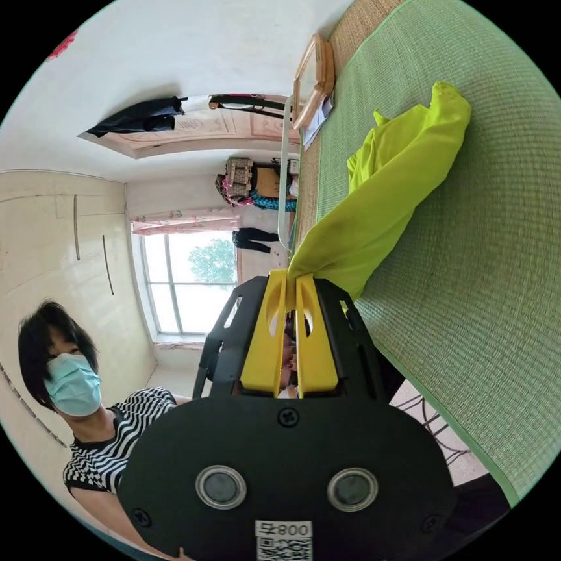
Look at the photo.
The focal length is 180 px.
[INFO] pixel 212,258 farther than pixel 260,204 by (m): 0.85
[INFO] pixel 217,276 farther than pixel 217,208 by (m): 0.77
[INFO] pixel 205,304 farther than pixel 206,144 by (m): 2.46
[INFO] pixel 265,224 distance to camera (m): 3.71
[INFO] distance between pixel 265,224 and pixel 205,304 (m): 2.60
